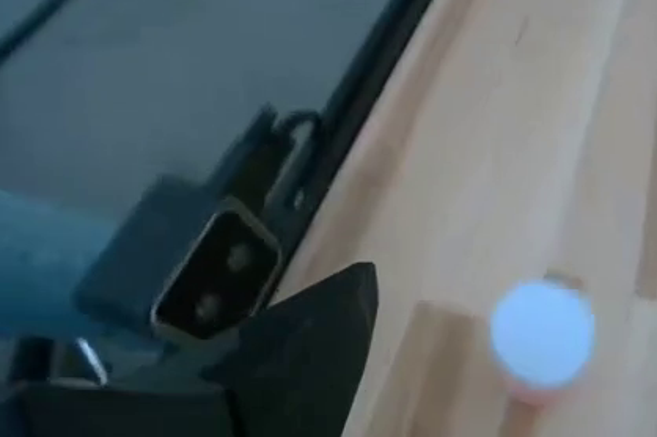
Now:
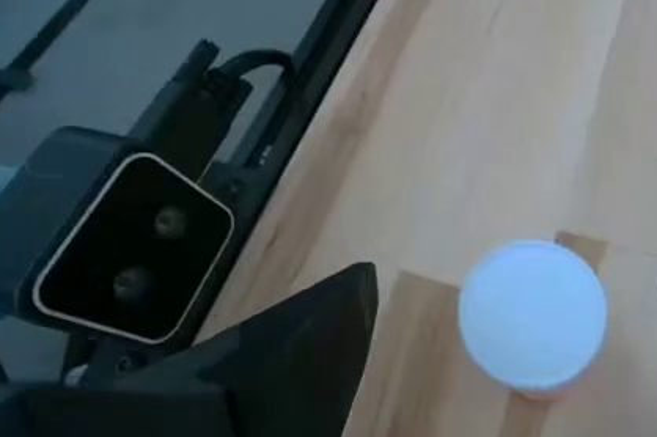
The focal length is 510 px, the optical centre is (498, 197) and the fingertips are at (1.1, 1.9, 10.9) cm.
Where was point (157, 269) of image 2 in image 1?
[224, 295]
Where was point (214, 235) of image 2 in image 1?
[266, 268]
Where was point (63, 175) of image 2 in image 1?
[169, 217]
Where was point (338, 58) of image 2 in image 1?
[361, 118]
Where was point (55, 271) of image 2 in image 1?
[166, 298]
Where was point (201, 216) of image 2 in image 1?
[259, 253]
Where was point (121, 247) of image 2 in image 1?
[206, 278]
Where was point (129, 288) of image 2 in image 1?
[206, 310]
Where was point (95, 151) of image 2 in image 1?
[193, 201]
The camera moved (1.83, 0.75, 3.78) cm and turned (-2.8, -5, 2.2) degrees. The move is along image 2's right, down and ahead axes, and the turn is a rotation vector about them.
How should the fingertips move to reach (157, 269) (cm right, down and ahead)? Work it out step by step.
In image 1: (224, 295)
Lens distortion: small
With the camera's turn undone = (224, 295) rotated by (2.8, 5, -2.2) degrees = (284, 275)
Shift in x = 284 − 157 = 127 px
Pixels from centre = 284 − 498 = -214 px
Depth = (focal length × move right − pixels from centre × move ahead) / shift = (510 × 1.83 − (-214) × 3.78) / 127 = (933.3 − (-808.92)) / 127 = 1742.22 / 127 = 13.7 cm
Right of the camera = (x − centre x) × depth / focal length = (157 − 498) × 13.7 / 510 = -9.2 cm
Down from the camera = (y − centre y) × depth / focal length = (269 − 197) × 13.7 / 510 = 1.9 cm
Offset = (right, down, depth) − fingertips = (-9.2, 1.9, 13.7) − (1.1, 1.9, 10.9) = (-10.3, 0.0, 2.8) cm
Between the fingers? no
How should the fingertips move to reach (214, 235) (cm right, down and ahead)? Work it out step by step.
In image 1: (266, 268)
Lens distortion: small
With the camera's turn undone = (266, 268) rotated by (2.8, 5, -2.2) degrees = (321, 248)
Shift in x = 321 − 214 = 107 px
Pixels from centre = 321 − 498 = -177 px
Depth = (focal length × move right − pixels from centre × move ahead) / shift = (510 × 1.83 − (-177) × 3.78) / 107 = (933.3 − (-669.06)) / 107 = 1602.36 / 107 = 15.0 cm
Right of the camera = (x − centre x) × depth / focal length = (214 − 498) × 15.0 / 510 = -8.4 cm
Down from the camera = (y − centre y) × depth / focal length = (235 − 197) × 15.0 / 510 = 1.1 cm
Offset = (right, down, depth) − fingertips = (-8.4, 1.1, 15.0) − (1.1, 1.9, 10.9) = (-9.5, -0.8, 4.1) cm
Between the fingers? no
